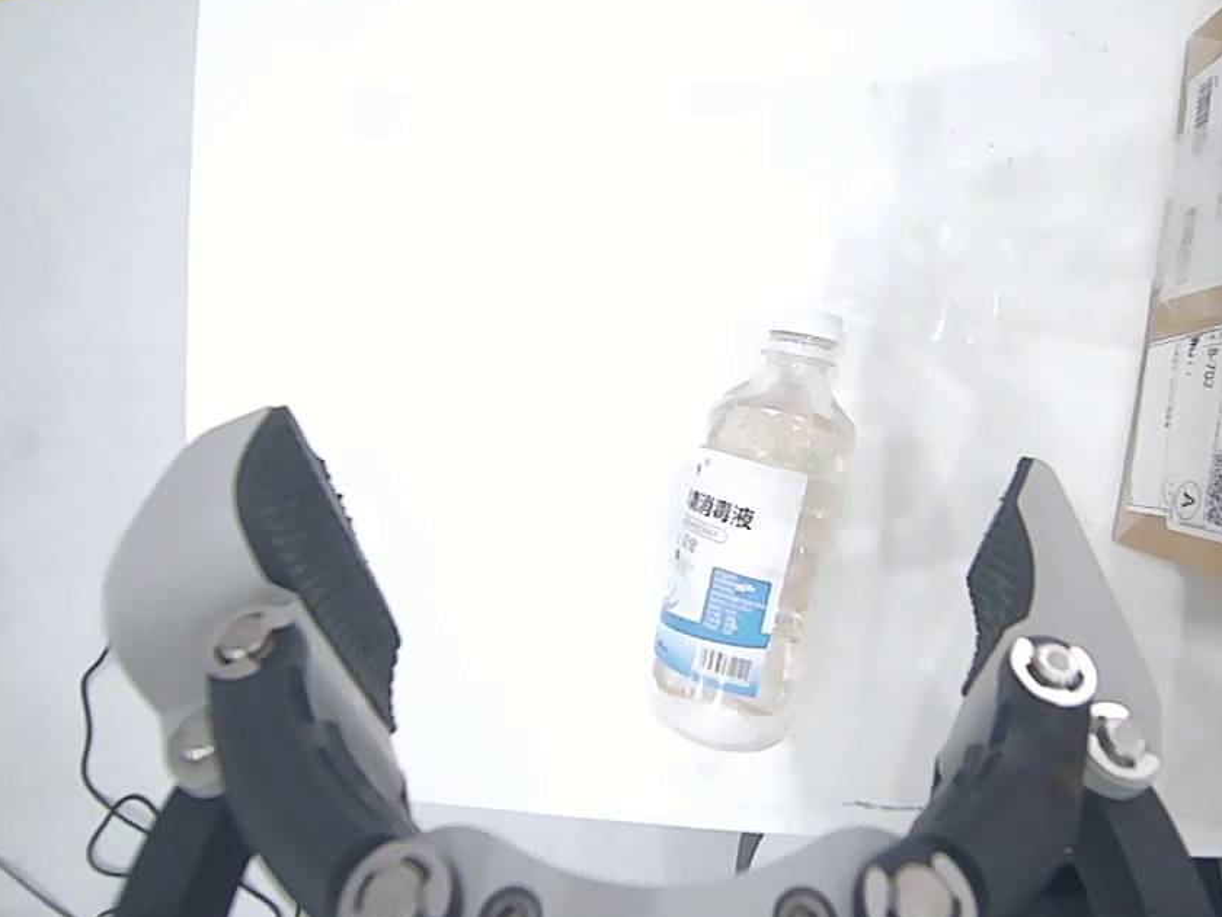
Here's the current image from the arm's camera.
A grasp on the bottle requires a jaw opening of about 0.061 m.
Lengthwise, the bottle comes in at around 0.179 m.
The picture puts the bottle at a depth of 0.266 m.
